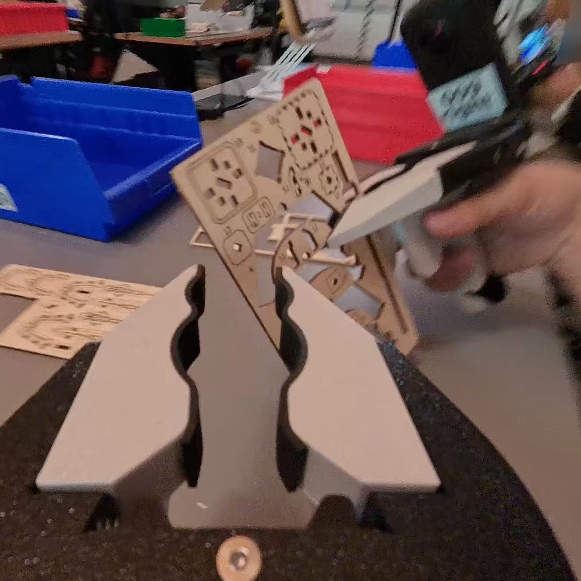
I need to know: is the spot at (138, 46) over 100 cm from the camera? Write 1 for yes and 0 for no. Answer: 1
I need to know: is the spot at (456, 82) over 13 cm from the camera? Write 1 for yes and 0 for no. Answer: 1
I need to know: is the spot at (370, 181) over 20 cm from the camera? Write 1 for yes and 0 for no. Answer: 1
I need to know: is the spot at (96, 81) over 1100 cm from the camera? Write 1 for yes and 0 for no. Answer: 0
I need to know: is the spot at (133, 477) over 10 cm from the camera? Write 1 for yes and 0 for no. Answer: 0
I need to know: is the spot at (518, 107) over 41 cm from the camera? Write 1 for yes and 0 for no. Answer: 0
